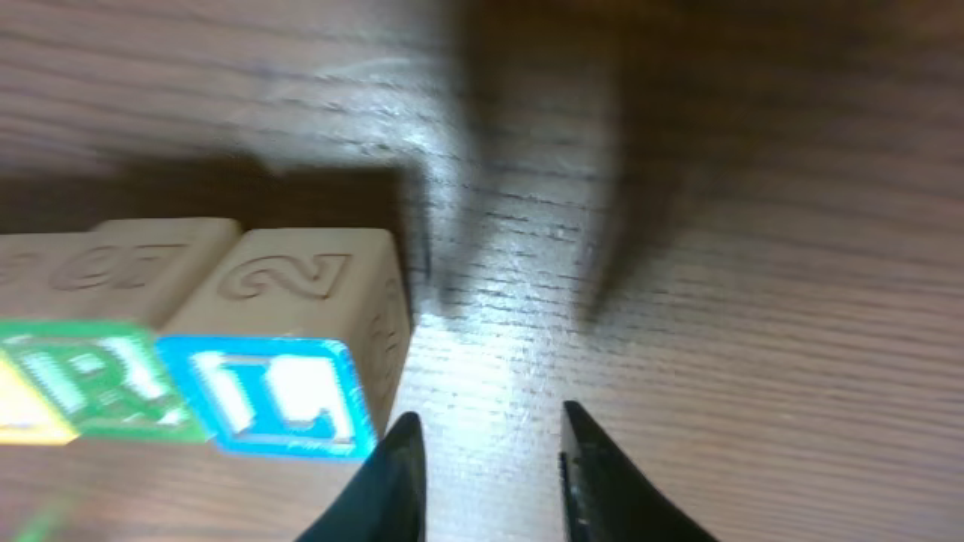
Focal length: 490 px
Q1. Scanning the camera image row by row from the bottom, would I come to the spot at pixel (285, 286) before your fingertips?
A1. no

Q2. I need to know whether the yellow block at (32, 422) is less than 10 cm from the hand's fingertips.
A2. yes

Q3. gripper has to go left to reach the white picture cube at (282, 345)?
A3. yes

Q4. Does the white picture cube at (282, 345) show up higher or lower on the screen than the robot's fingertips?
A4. higher

